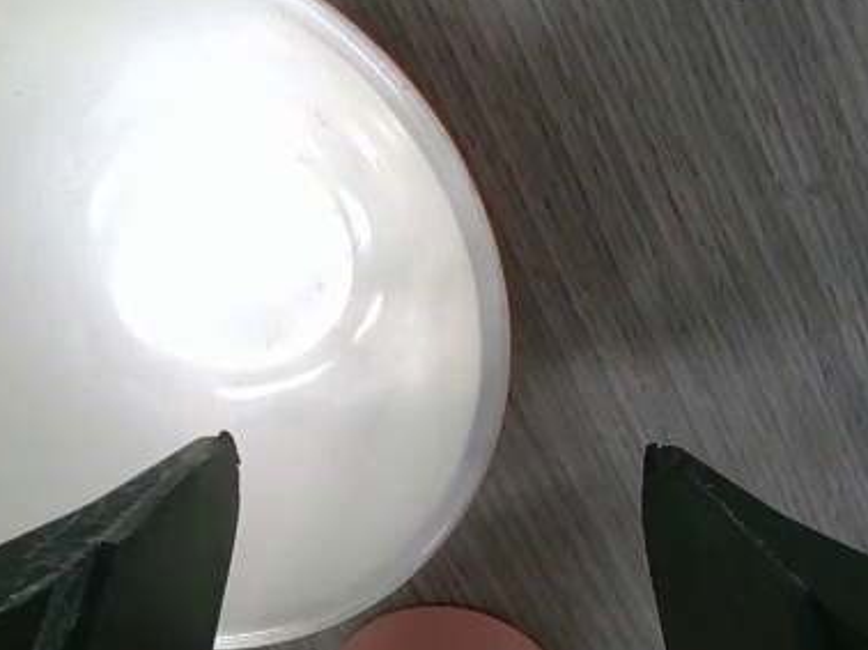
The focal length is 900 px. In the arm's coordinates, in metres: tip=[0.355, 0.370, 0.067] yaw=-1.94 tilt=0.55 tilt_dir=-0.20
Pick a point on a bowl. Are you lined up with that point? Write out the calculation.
Bowl: at (115, 205)
Spot straight below the gripper: (436, 463)
Gap right in the picture ≈ -0.067 m
Gap up in the picture ≈ 0.035 m
Picture right, in the arm's axes = (cos(yaw), sin(yaw)) = (cos(-1.94), sin(-1.94)) = (-0.361, -0.933)
Picture up, in the arm's axes = (-sin(yaw), cos(yaw)) = (0.933, -0.361)
Move = gap right · picture right + gap up · picture up = -0.067 · (-0.361, -0.933) + 0.035 · (0.933, -0.361) = (0.057, 0.050) m
Target = tip + move = (0.355, 0.370) + (0.057, 0.050) = (0.412, 0.420) m
Length of the move = √(0.057² + 0.050²) = 0.076 m
Lined up (within 0.02 m)? 0.076 ≥ 0.02, so no
